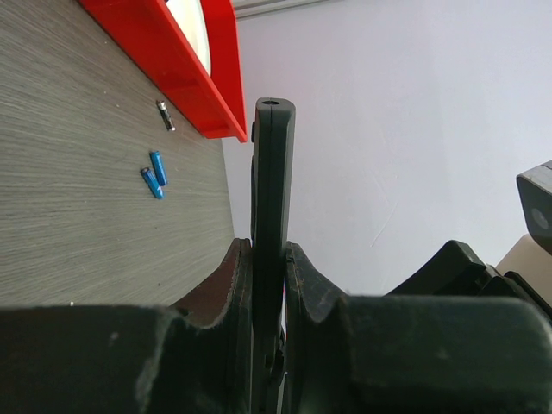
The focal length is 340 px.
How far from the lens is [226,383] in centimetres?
6.3

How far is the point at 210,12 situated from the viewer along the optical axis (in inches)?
25.83

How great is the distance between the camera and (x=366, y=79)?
30.28 inches

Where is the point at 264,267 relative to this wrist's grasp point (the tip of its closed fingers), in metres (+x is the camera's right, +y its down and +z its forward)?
(-0.001, 0.002, -0.032)

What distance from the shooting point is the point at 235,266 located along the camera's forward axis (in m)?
0.11

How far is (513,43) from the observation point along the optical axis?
28.98 inches

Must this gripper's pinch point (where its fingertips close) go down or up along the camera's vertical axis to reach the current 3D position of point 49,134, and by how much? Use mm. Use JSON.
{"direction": "up", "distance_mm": 74}

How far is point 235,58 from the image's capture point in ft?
2.16

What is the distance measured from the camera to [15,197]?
8.37 inches

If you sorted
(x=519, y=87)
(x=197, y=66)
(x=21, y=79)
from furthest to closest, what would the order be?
1. (x=519, y=87)
2. (x=197, y=66)
3. (x=21, y=79)

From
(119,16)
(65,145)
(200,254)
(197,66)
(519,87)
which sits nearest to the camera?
(65,145)

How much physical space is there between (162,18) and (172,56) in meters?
0.07

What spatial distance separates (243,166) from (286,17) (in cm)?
36.4

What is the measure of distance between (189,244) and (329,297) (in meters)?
0.43

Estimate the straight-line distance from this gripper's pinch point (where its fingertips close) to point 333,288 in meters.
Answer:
0.06

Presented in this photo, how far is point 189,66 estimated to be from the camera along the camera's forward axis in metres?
0.39

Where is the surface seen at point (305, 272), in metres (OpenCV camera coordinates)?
(0.009, 0.020, 0.105)

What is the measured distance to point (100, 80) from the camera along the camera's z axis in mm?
321

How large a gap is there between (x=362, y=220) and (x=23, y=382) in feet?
2.55

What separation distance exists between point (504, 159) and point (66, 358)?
0.89 m

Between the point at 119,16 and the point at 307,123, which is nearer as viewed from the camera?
the point at 119,16

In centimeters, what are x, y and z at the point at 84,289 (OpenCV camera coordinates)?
(-15.1, 6.3, 26.3)

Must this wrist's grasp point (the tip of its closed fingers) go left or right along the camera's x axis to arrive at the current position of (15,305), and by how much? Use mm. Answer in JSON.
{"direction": "left", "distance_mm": 159}

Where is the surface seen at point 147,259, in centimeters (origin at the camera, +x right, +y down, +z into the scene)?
(-14.0, 5.4, 36.4)

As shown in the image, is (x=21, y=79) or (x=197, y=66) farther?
(x=197, y=66)

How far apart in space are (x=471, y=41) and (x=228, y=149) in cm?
59.4

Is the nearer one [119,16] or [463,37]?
[119,16]
